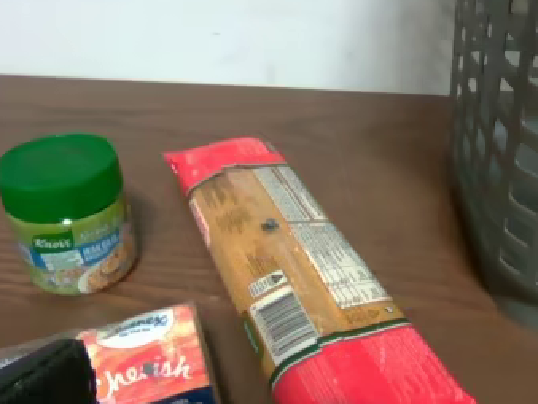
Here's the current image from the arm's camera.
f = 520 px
- If the red pasta packet seen at column 373, row 401 and the jar were both pushed rightward across the camera's view, which of the red pasta packet seen at column 373, row 401 or the jar would be in the lead?
- The red pasta packet.
- If you rotated the image a half turn, which side of the red pasta packet seen at column 373, row 401 would the jar be on, right or left?
- Right.
- A graduated filter darkens the photo progressively toward its top edge. Which of the red pasta packet seen at column 373, row 401 or the jar gets darkened more?
- The jar.
- If you swept your eyes down from the top edge of the picture, which of the red pasta packet seen at column 373, row 401 or the jar would you come to first?
- The jar.
